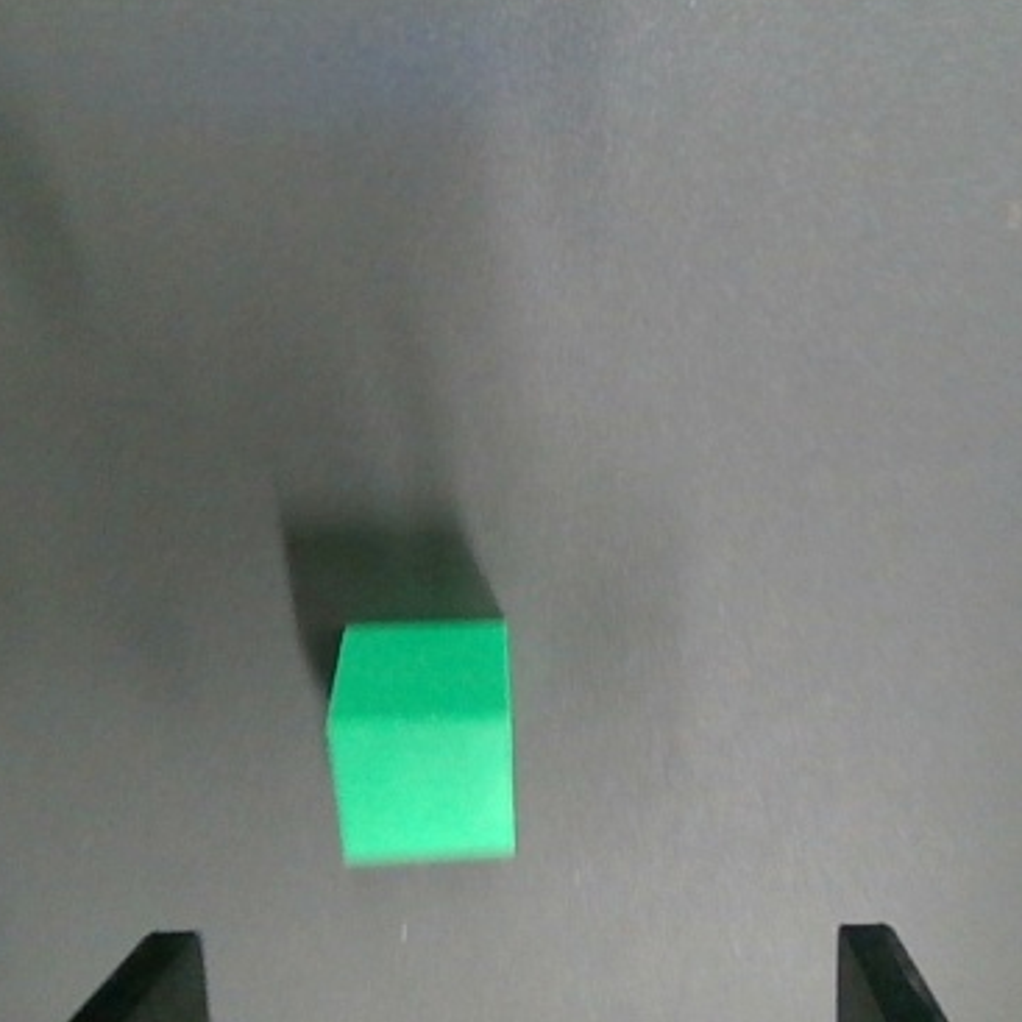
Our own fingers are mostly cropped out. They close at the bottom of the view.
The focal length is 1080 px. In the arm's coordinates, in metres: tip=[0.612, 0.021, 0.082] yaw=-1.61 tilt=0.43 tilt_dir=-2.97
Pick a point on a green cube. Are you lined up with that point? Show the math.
Green cube: pixel (421, 692)
Going straight down, the gripper lands at: (510, 770)
Gap right in the picture ≈ -0.017 m
Gap up in the picture ≈ 0.014 m
Picture right, in the arm's axes = (cos(yaw), sin(yaw)) = (cos(-1.61), sin(-1.61)) = (-0.039, -0.999)
Picture up, in the arm's axes = (-sin(yaw), cos(yaw)) = (0.999, -0.039)
Move = gap right × picture right + gap up × picture up = -0.017 × (-0.039, -0.999) + 0.014 × (0.999, -0.039) = (0.015, 0.016) m
New position = tip + move = (0.612, 0.021) + (0.015, 0.016) = (0.627, 0.037) m
Distance to move = √(0.015² + 0.016²) = 0.022 m
Lined up (within 0.02 m)? 0.022 ≥ 0.02, so no
